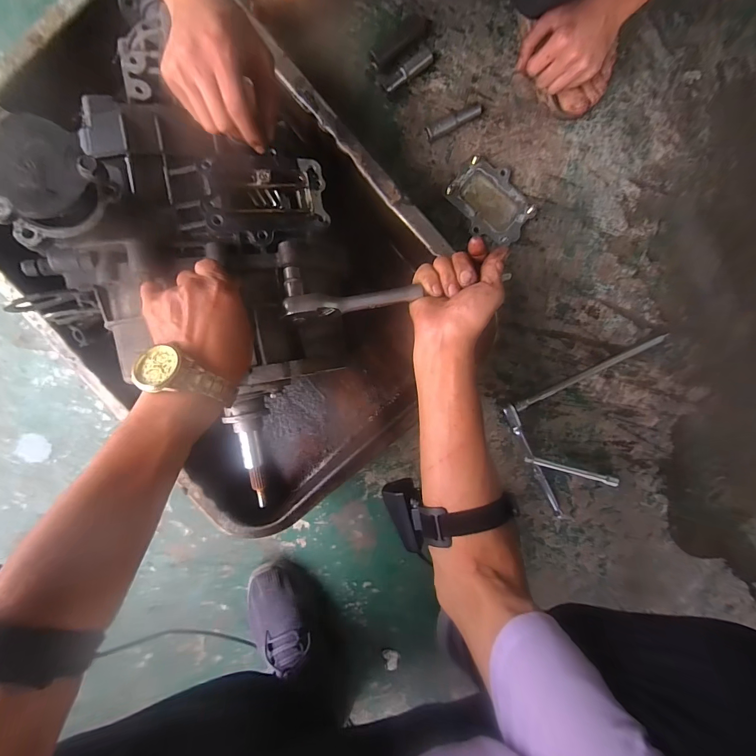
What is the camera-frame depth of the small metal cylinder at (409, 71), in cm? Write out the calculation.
Opposite edges: (383, 88), (433, 53)
Real size across the view ~ 8.5 cm
Apparent size = sqrt((433 - 383)**2 + (88 - 53)**2) = 61 px
Focal length ~ 360 px
Depth = focal length * real size / apparent size = 360 * 8.5 / 61 = 50.2 cm
